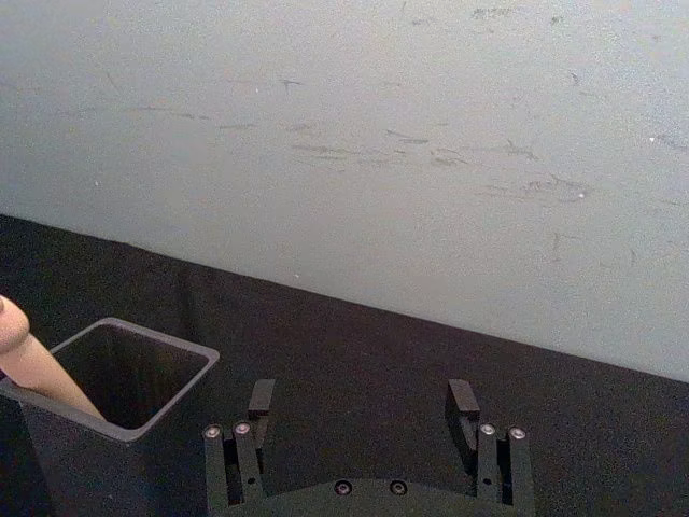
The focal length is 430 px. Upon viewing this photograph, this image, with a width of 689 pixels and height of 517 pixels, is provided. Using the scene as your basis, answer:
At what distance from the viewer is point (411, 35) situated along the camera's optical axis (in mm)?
357

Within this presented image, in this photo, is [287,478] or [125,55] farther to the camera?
[125,55]

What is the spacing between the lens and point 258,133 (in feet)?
1.44

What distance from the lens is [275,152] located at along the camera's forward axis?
1.452ft

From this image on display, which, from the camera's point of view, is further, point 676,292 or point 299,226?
point 299,226

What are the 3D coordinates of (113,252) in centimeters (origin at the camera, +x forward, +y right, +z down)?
(53.3, -28.8, -0.8)

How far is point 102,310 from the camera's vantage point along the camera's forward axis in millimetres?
419

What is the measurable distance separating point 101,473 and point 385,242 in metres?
0.33

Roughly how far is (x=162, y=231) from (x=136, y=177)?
7.2 cm

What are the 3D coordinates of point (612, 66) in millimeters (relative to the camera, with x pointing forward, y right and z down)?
(320, 206, -147)

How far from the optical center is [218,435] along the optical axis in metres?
0.13

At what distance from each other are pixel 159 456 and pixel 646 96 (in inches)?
15.47

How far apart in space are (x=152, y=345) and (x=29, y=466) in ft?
0.56

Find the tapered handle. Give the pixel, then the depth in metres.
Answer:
(32,366), 0.148 metres

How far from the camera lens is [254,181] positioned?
46.4 cm

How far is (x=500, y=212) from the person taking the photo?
1.278 feet

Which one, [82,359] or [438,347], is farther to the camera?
[438,347]

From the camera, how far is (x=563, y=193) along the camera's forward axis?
1.199ft
